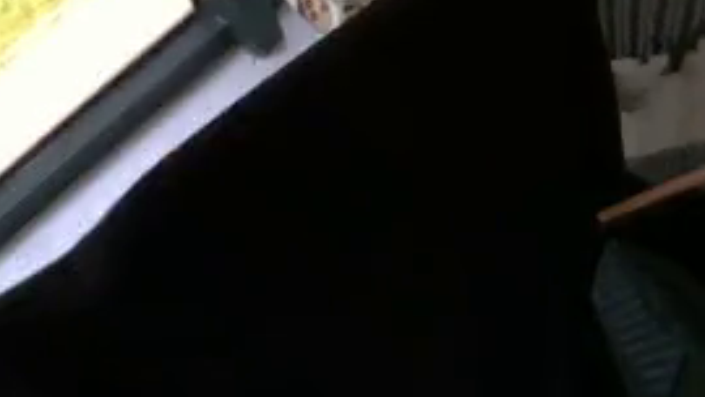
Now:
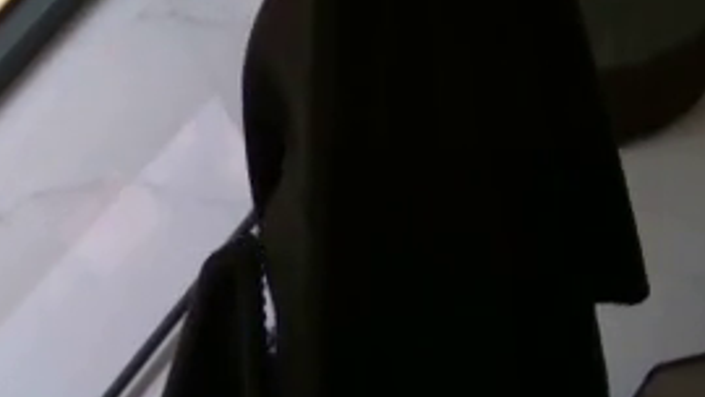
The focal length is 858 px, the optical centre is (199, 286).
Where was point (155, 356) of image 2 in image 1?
out of view
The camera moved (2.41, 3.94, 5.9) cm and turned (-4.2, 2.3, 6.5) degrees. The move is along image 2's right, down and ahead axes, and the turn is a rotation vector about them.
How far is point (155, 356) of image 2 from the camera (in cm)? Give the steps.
Same point in image 1: out of view, so can't triangulate
Estimated depth ~ 104.0 cm
